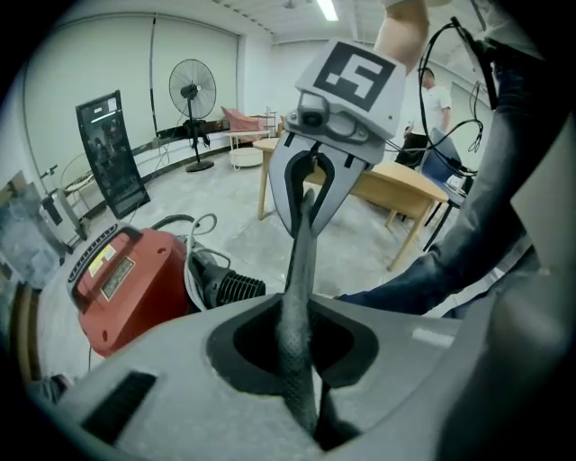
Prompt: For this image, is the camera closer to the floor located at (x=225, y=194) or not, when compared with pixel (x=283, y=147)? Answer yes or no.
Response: no

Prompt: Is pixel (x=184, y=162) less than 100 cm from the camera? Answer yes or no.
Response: no

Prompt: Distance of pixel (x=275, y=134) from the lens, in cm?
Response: From where the picture was taken, pixel (x=275, y=134) is about 318.0 cm away.

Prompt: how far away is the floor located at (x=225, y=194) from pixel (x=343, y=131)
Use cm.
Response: A straight line from pixel (x=343, y=131) to the floor located at (x=225, y=194) would be 119.9 cm long.

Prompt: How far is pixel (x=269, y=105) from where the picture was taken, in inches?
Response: From the viewpoint of this photo, pixel (x=269, y=105) is 112.4 in away.

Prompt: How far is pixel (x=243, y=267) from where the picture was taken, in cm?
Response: Measured from the camera, pixel (x=243, y=267) is 62.0 cm away.

